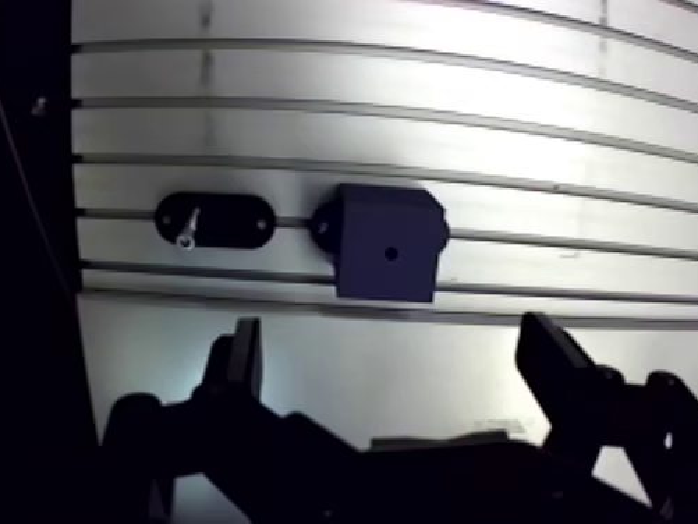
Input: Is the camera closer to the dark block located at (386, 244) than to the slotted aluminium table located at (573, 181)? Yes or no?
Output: Yes
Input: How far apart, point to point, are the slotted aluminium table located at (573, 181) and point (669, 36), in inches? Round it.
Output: 7 inches
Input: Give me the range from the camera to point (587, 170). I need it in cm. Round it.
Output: 45 centimetres
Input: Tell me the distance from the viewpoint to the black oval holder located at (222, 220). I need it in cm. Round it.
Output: 43 centimetres
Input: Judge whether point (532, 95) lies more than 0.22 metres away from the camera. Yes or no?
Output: Yes
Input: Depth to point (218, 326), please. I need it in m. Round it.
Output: 0.47 metres
